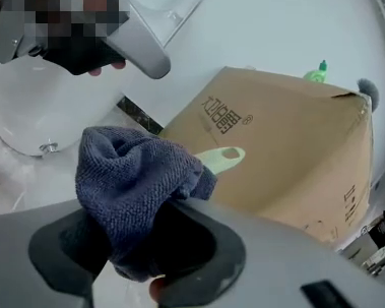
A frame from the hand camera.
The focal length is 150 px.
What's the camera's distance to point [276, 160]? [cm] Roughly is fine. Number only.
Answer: 32
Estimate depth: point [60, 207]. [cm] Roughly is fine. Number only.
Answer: 6
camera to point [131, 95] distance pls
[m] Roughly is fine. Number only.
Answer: 0.85
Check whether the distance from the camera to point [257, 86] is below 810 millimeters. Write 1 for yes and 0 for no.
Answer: 1
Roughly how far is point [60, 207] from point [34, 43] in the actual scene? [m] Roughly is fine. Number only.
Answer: 0.12
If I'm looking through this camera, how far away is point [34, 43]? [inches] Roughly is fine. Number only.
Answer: 2
